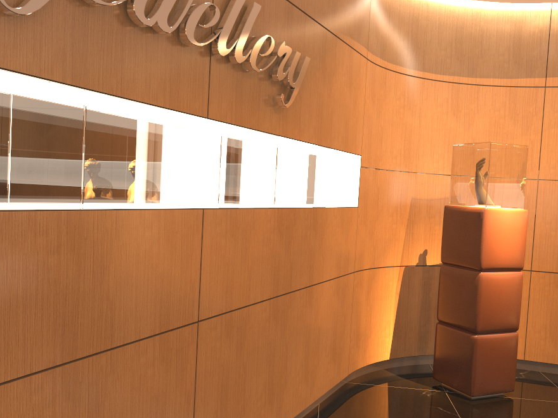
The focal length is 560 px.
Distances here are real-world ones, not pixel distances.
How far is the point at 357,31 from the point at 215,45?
6.57 feet

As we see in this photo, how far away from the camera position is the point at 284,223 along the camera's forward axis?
327 cm

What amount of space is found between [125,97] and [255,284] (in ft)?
4.39

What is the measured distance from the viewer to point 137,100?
6.84 ft

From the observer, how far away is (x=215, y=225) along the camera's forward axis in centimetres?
261

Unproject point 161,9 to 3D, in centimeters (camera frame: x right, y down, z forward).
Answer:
(-44, -74, 210)

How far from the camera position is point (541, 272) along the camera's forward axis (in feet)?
17.0

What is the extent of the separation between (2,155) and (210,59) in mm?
1147

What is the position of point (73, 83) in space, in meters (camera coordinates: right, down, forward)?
(-0.67, -0.41, 1.81)

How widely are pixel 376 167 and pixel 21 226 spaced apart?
3.43 meters

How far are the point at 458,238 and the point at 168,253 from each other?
9.51 ft

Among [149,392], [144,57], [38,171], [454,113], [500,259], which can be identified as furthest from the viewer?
[454,113]

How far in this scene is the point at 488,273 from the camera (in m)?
4.35

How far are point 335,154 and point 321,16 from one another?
926 mm

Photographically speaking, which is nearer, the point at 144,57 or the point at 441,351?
the point at 144,57

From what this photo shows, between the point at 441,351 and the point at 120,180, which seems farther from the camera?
the point at 441,351

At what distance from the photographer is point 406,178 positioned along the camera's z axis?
4978 millimetres

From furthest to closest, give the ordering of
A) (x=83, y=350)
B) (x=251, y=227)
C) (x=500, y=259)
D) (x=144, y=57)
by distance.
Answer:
(x=500, y=259) → (x=251, y=227) → (x=144, y=57) → (x=83, y=350)

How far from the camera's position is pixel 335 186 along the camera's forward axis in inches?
156

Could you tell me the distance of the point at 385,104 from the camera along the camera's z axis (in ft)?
15.5

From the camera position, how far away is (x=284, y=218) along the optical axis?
3.26 m

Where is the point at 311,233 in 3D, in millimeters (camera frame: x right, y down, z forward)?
(206, 158, 3626)
